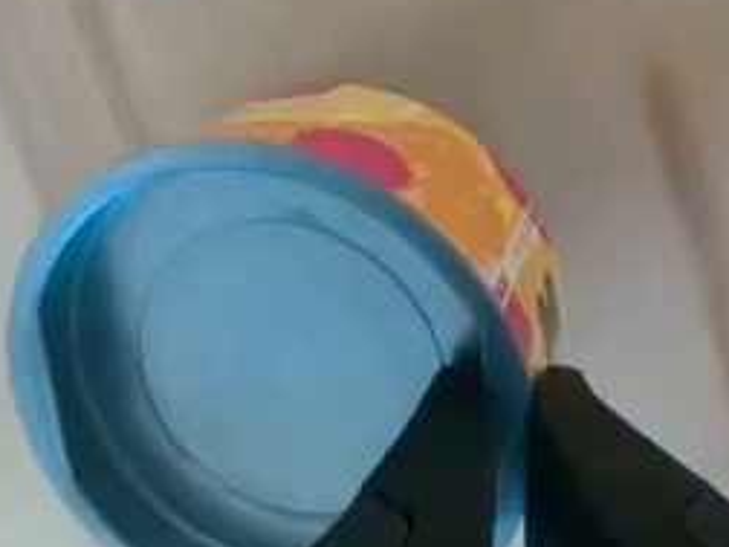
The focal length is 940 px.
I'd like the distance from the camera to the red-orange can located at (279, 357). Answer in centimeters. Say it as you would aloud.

twelve centimetres

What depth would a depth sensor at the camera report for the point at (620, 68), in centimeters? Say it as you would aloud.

thirteen centimetres

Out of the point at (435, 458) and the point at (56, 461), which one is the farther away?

the point at (56, 461)

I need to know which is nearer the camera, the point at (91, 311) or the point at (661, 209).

the point at (91, 311)

